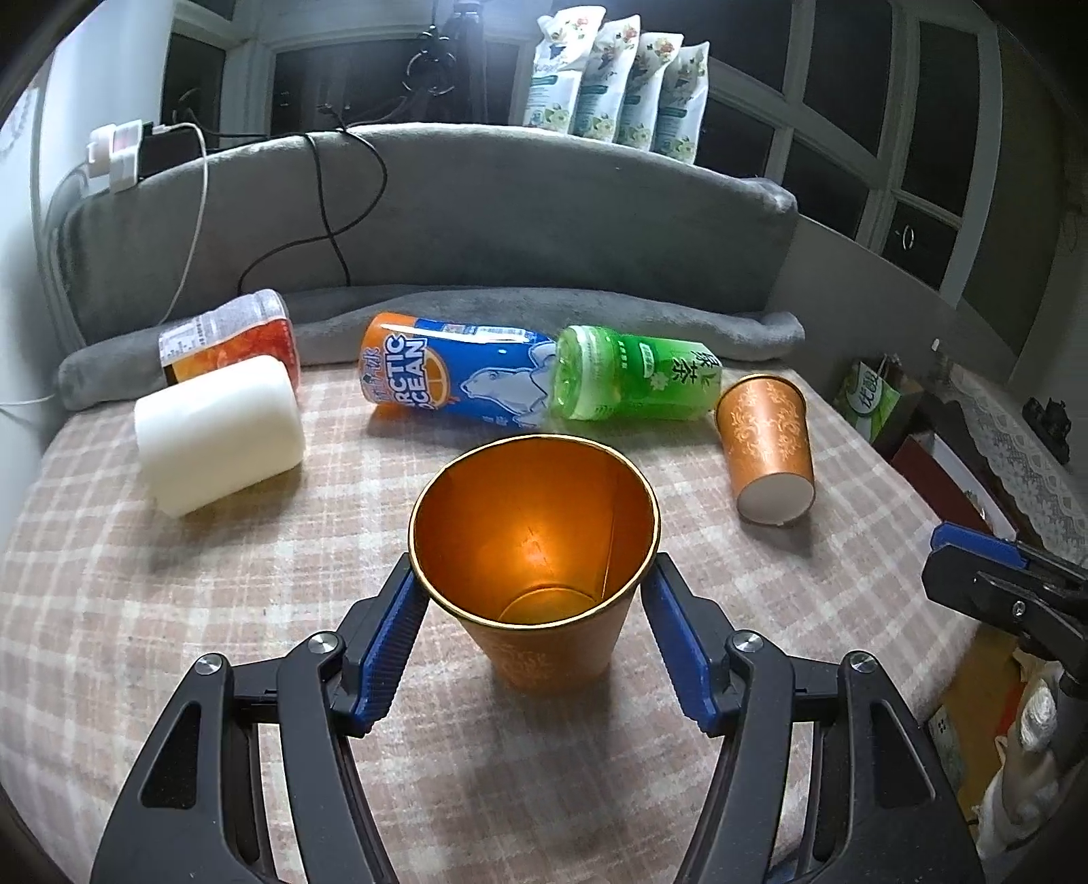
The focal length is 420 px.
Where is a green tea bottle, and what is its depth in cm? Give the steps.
Pixel: (640, 375)
Endpoints: (635, 335), (635, 419)
Size in pixels = 419 − 335 = 84 px
Actual size ≈ 5.8 cm
Depth = focal length × actual size / size in pixels = 420 × 5.8 / 84 = 29.0 cm
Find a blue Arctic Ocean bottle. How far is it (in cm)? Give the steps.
Pixel: (456, 378)
Endpoints: (449, 414), (461, 323)
Size in pixels = √((461 − 449)² + (414 − 323)²) = 92 px
Actual size ≈ 5.7 cm
Depth = focal length × actual size / size in pixels = 420 × 5.7 / 92 = 26.0 cm
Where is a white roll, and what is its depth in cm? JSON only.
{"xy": [218, 432], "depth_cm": 16.7}
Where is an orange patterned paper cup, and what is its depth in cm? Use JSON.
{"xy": [545, 640], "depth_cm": 9.1}
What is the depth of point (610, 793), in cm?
11.9
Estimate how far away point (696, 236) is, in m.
0.371
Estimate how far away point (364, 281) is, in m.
0.320
